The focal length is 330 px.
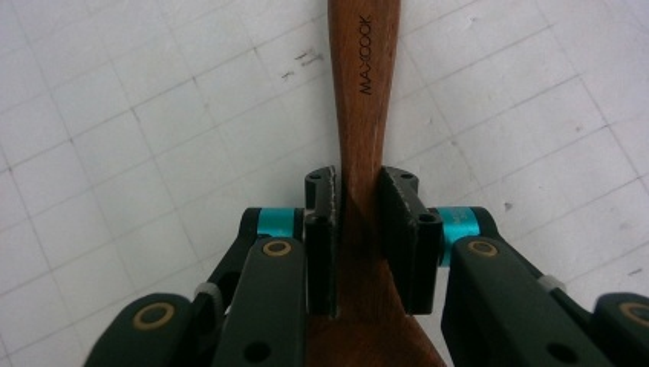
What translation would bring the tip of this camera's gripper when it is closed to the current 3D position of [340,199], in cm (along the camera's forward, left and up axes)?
(-1.6, 0.4, 0.4)

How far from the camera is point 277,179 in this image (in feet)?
0.358

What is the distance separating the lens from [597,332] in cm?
5.2

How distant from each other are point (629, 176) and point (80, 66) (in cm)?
18.7

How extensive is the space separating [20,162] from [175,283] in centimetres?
6.9

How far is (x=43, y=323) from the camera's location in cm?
10.9

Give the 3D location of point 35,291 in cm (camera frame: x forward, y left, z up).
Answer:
(10.9, 9.5, -3.6)

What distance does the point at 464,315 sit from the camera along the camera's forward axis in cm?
6.2

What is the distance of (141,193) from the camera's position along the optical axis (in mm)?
111

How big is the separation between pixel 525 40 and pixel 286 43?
80 millimetres

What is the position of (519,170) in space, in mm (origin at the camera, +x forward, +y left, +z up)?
(107, -63, 4)

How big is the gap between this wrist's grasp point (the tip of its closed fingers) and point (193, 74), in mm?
71

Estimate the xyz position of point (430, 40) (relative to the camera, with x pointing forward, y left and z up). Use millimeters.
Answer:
(111, -36, 48)

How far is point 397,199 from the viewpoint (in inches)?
3.10

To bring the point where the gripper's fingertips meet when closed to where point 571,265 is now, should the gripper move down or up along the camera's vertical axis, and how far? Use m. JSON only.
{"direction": "down", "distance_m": 0.017}

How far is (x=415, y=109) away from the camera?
0.360 feet

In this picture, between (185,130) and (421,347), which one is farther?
(185,130)

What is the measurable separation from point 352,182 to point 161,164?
0.066 m

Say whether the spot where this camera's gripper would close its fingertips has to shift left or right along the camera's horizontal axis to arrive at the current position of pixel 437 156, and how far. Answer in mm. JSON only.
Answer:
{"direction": "right", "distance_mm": 28}

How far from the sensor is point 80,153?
4.43 inches

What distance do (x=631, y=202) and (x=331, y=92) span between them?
0.335ft

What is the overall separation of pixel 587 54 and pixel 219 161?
12.7cm

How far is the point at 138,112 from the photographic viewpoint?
0.371ft

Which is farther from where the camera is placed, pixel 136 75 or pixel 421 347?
pixel 136 75
